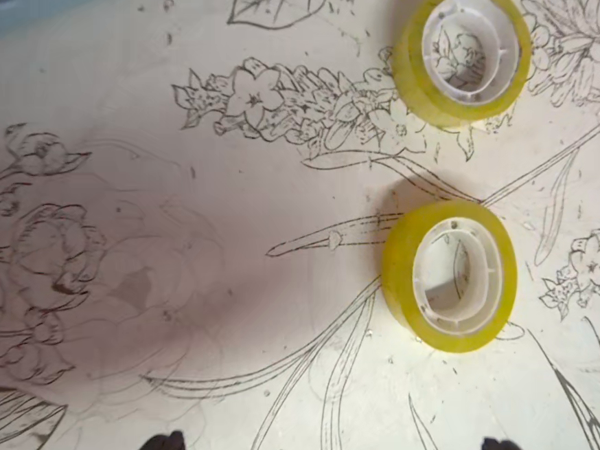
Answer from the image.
How far should the jaws open to grab the yellow roll seen at (450, 260) (cm)? Number only. Answer: 4.6
depth of the yellow roll seen at (450, 260)
Give it in cm. Number only. Answer: 17.3
